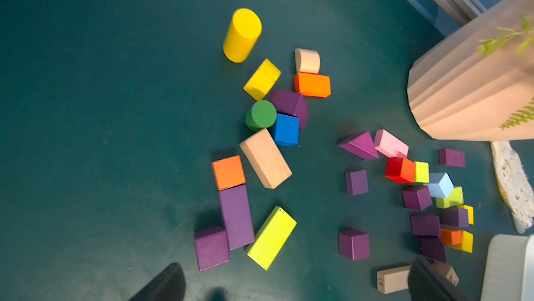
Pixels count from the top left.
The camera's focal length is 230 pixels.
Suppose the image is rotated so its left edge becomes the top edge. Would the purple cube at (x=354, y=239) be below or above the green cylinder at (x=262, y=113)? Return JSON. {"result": "below"}
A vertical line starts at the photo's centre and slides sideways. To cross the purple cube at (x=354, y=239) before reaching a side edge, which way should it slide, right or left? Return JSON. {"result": "right"}
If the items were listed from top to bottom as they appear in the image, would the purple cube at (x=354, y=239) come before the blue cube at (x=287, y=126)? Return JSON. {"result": "no"}
